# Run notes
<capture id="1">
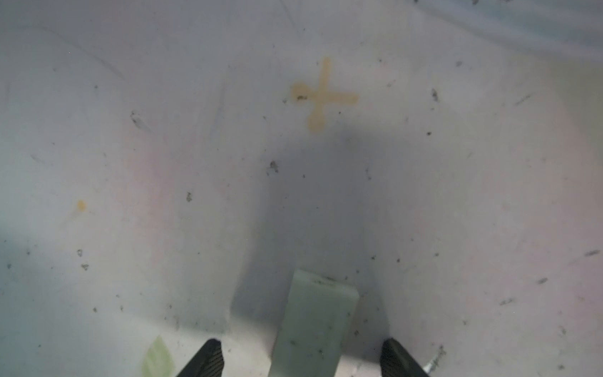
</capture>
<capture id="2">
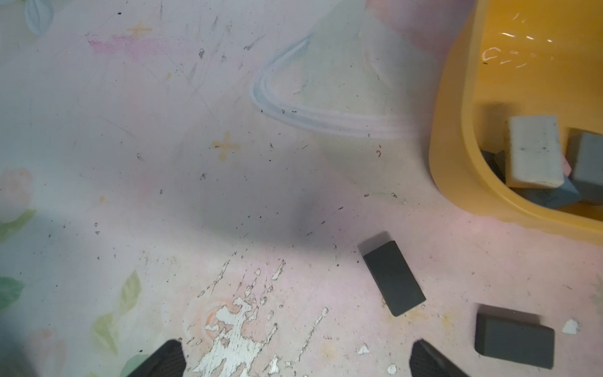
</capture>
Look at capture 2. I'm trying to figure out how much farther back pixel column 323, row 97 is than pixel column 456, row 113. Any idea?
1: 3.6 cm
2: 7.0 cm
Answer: 2
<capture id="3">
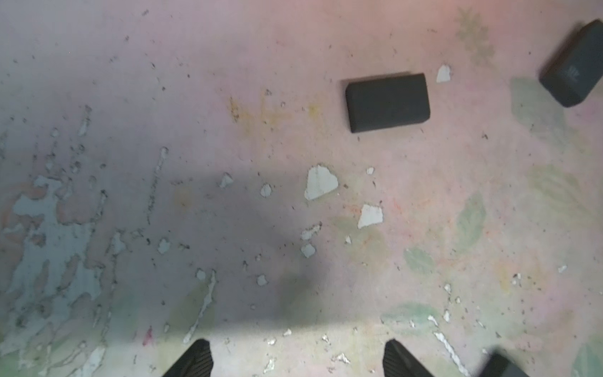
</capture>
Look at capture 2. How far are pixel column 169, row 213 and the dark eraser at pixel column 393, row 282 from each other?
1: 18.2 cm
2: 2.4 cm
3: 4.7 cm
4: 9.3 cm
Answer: 1
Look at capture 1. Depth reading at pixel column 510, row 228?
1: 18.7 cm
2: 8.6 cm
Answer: 2
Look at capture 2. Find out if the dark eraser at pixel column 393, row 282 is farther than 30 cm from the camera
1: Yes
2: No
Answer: 2
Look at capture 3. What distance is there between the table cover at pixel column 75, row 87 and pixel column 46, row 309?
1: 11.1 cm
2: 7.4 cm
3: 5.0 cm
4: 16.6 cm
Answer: 1
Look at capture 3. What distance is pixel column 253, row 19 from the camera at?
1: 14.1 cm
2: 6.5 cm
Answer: 1
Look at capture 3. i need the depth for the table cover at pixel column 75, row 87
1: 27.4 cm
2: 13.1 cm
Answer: 2
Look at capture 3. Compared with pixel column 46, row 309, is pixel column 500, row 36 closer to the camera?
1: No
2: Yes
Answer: 1
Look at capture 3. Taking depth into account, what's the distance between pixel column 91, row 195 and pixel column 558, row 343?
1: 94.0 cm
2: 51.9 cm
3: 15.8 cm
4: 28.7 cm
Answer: 4
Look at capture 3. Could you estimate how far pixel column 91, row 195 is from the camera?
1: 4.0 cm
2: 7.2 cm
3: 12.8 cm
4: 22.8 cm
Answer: 3
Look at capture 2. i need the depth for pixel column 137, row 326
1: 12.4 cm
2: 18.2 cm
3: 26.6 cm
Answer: 2
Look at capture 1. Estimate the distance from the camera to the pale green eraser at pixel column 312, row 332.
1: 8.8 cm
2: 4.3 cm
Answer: 1
